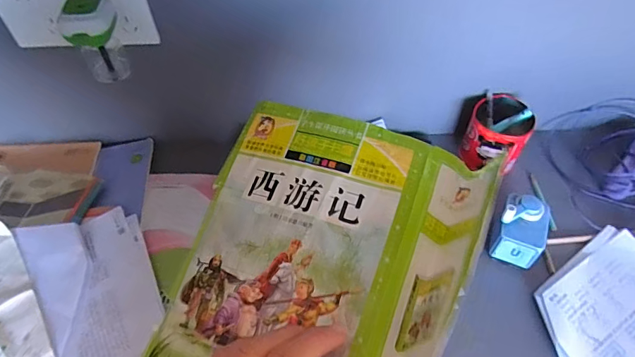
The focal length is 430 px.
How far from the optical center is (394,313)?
0.280 m

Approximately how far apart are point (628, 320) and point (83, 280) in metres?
0.697

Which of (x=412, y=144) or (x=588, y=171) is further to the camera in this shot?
(x=588, y=171)

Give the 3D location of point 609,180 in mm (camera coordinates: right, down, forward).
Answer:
(453, 3, 660)

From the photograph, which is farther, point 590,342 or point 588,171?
point 588,171

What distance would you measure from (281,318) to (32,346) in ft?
1.260

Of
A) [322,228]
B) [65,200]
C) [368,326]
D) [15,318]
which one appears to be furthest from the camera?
[65,200]

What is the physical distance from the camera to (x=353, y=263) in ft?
0.981

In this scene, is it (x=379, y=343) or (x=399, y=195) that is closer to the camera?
(x=379, y=343)

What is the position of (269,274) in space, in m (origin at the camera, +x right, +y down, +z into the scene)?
(-0.034, 0.069, 0.305)

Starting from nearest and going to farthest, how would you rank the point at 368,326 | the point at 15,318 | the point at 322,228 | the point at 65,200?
the point at 368,326 → the point at 322,228 → the point at 15,318 → the point at 65,200

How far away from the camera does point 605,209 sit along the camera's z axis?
645 millimetres

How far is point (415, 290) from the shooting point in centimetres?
29.6

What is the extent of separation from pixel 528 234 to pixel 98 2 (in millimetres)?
585

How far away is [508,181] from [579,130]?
0.172 meters

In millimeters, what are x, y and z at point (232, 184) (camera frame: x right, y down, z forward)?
(-70, 5, 351)

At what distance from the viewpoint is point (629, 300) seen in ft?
1.840

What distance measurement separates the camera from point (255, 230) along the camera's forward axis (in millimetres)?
323

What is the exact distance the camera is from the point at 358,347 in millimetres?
264

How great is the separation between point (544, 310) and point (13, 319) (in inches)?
25.98

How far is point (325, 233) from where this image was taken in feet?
1.028

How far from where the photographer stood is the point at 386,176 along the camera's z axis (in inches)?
12.96

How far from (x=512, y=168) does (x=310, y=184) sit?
19.30 inches
